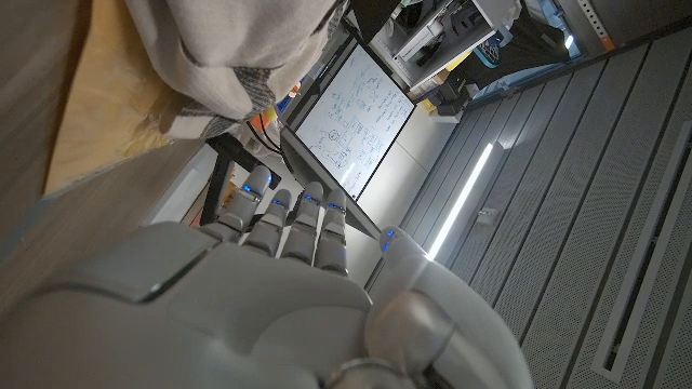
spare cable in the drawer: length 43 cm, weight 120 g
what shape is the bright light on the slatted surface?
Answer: long, thin straight strip
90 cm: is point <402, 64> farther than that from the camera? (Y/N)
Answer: Y
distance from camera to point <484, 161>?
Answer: Estimated at 201 cm.
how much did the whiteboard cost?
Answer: can't tell from the photo
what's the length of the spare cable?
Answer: 43 cm
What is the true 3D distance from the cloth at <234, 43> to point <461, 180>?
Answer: Approximately 237 cm.
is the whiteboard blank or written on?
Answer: It's written on, with writing and sketches over much of it.
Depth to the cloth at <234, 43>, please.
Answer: Estimated at 20 cm.
